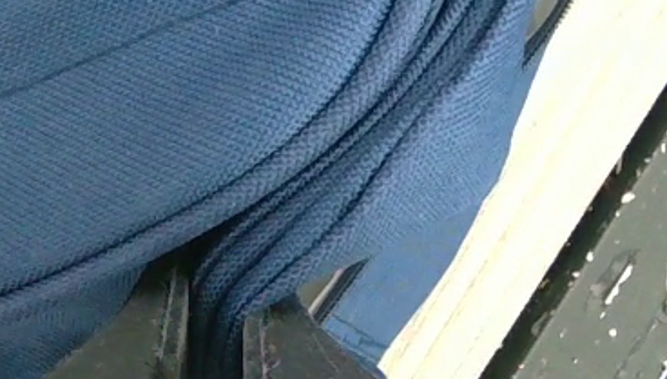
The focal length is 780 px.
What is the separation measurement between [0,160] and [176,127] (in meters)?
0.028

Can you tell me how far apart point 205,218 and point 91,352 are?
0.025 metres

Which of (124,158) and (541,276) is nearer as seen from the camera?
(124,158)

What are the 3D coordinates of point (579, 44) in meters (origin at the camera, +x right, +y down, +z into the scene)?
(0.093, -0.057, 0.317)

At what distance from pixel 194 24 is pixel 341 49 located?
20 millimetres

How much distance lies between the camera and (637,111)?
327 millimetres

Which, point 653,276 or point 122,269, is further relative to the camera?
point 653,276

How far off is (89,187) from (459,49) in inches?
2.15

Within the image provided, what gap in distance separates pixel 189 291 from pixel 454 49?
5.2 centimetres

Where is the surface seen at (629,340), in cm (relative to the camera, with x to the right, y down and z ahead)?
(12.0, 6.2, 34.3)

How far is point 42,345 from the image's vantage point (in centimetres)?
12.0

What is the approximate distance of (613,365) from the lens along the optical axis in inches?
13.50

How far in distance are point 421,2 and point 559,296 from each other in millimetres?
253

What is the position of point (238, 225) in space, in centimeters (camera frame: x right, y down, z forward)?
(-1.4, 0.5, 11.0)

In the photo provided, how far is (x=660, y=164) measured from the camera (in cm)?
33.3

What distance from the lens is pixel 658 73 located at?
32.7cm

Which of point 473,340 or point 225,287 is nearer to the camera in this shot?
point 225,287

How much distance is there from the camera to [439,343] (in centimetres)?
32.5

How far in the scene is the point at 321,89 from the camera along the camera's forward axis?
10.3 cm

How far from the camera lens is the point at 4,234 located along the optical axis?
0.112m

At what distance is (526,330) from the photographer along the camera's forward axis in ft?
1.098
